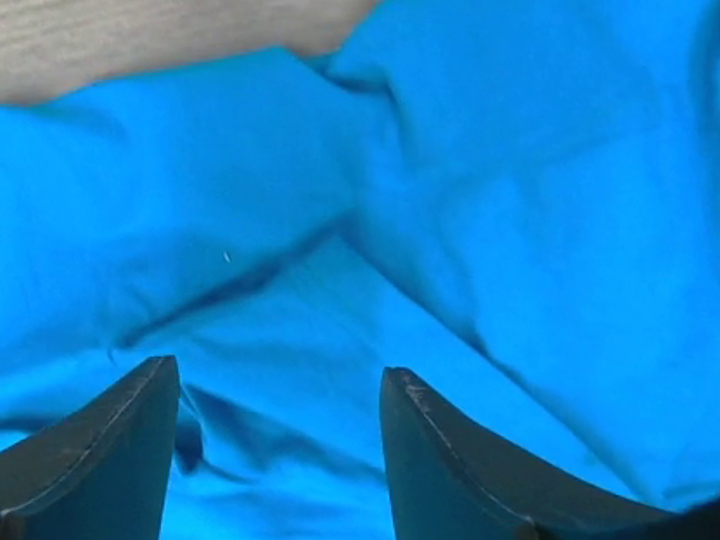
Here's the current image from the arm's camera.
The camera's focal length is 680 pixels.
Compute the depth of the point at (63,405) in camera coordinates. Answer in millimetres. Leave out the unit.
233
Farther one, the point at (437,146) or the point at (284,527)?
point at (284,527)
How far into the scene is the point at (492,423), counting from the camera (millimetres)? Leave out the unit.
217
Compute the depth of the point at (686,270) in camera coordinates. Answer in millimetres. Leave out the unit.
205
